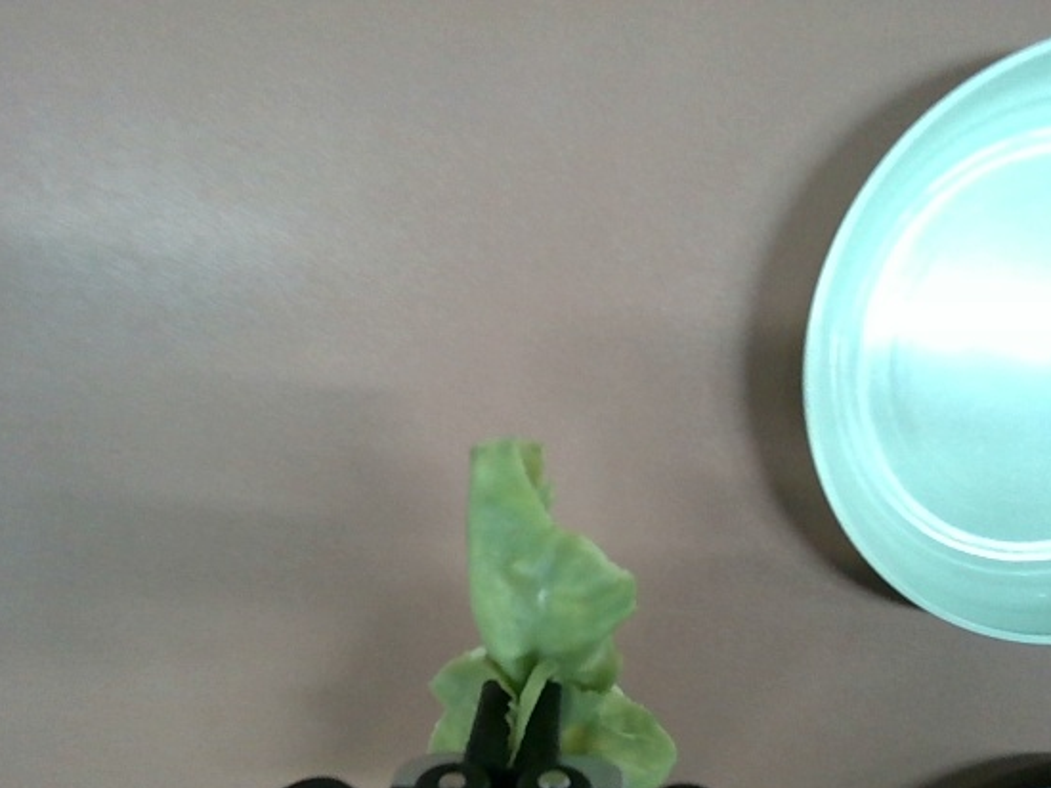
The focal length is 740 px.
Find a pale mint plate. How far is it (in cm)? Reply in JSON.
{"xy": [988, 352], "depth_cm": 25.5}
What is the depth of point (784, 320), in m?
0.257
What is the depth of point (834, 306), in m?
0.237
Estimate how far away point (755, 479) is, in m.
0.269
